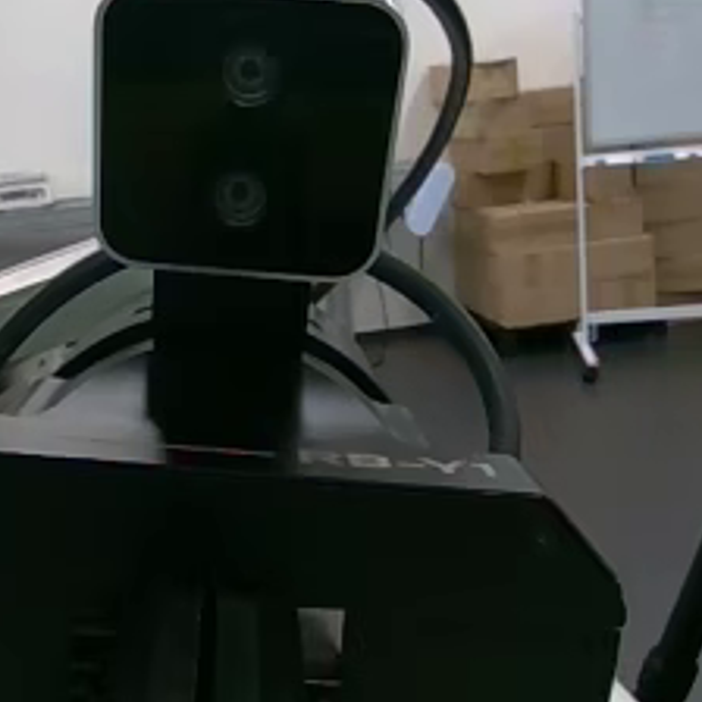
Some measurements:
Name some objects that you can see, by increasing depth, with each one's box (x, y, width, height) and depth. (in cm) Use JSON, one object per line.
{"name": "cardboard box", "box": [586, 166, 50, 38], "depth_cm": 460.8}
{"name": "cardboard box", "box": [454, 244, 126, 85], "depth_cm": 467.4}
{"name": "cardboard box", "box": [454, 97, 79, 44], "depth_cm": 467.5}
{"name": "cardboard box", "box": [445, 132, 103, 44], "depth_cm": 470.4}
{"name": "cardboard box", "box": [451, 163, 110, 47], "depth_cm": 474.7}

